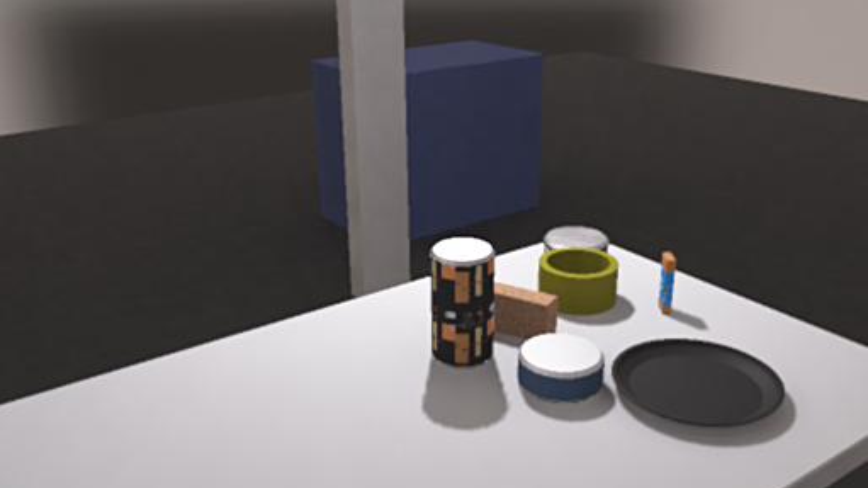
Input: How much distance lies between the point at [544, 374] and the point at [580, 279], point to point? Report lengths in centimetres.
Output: 20 cm
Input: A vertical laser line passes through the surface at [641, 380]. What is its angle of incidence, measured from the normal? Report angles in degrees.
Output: 0 degrees
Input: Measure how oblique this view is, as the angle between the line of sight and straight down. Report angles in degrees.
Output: 68 degrees
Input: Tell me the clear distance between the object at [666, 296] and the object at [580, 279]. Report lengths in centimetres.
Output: 5 cm
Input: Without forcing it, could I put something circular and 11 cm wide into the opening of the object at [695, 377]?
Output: yes
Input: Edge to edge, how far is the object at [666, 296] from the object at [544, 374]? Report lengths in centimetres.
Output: 16 cm
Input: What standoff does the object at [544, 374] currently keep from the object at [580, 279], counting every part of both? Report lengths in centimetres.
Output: 11 cm
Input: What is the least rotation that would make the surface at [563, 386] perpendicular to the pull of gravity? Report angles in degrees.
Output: 90 degrees
